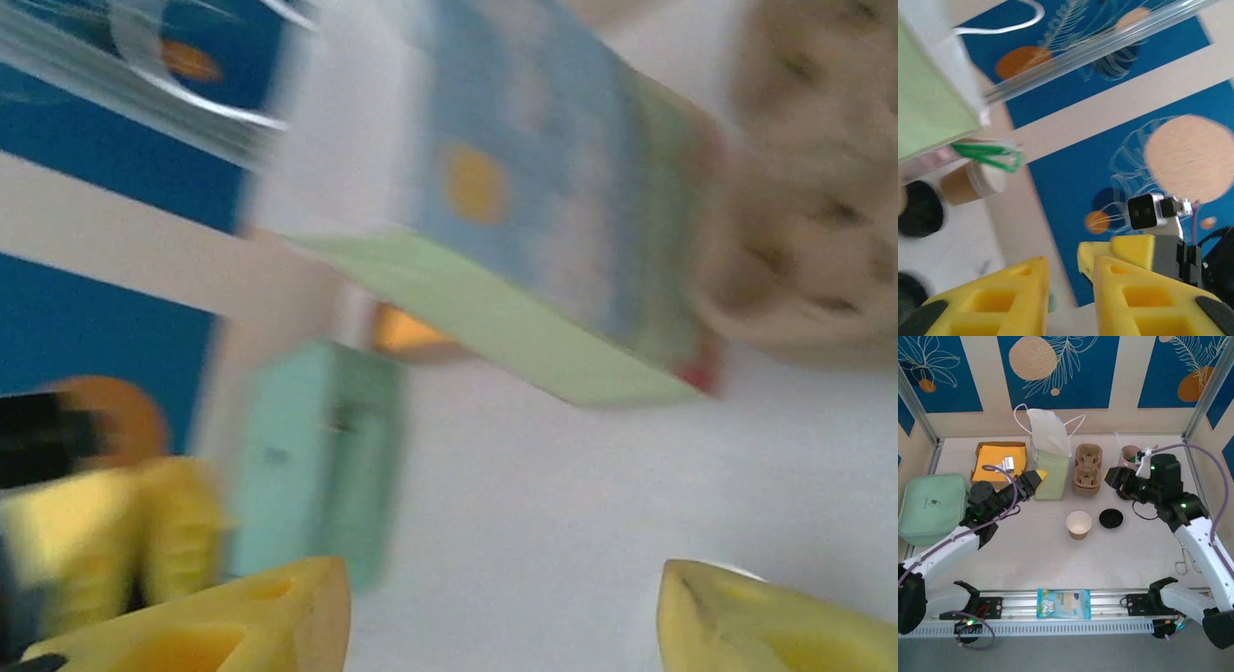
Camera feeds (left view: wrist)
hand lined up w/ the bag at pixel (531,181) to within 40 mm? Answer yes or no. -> yes
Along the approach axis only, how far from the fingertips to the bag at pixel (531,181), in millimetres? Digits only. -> 206
